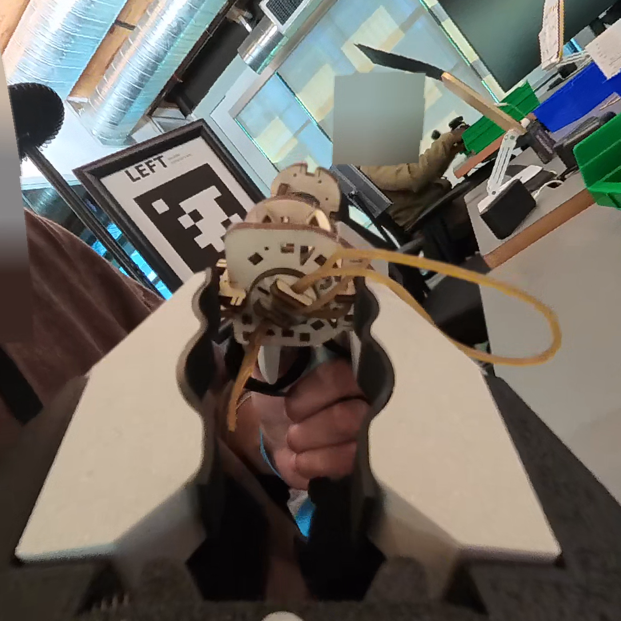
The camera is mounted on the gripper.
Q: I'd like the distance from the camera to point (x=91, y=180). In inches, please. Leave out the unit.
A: 24.9
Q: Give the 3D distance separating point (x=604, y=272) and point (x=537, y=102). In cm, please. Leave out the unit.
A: 158.3
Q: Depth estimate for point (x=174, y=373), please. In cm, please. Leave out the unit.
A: 9.2
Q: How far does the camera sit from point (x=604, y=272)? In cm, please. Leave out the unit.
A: 48.5
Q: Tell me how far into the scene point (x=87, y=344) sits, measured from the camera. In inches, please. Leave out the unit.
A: 13.1
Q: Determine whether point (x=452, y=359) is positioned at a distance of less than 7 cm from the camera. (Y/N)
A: N
